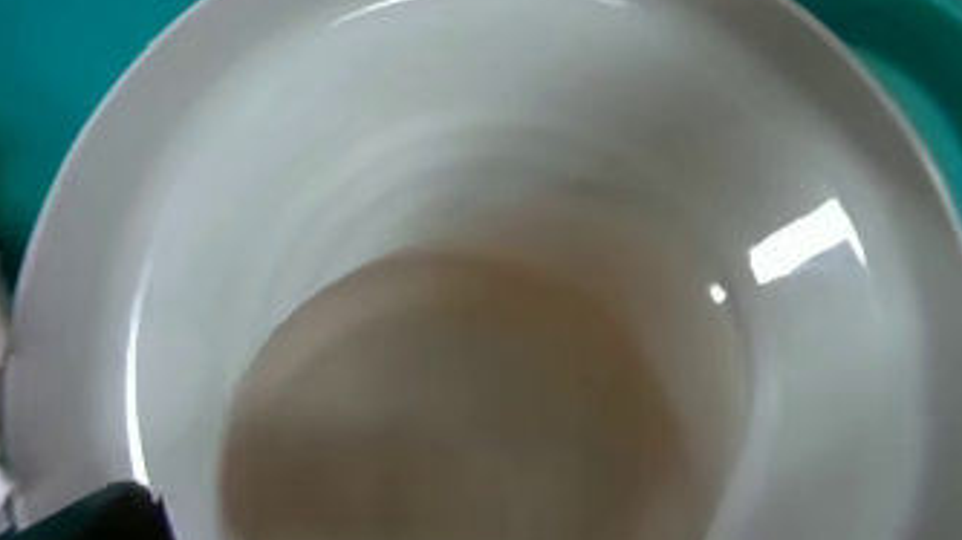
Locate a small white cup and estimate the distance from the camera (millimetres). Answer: (472, 472), 189 mm
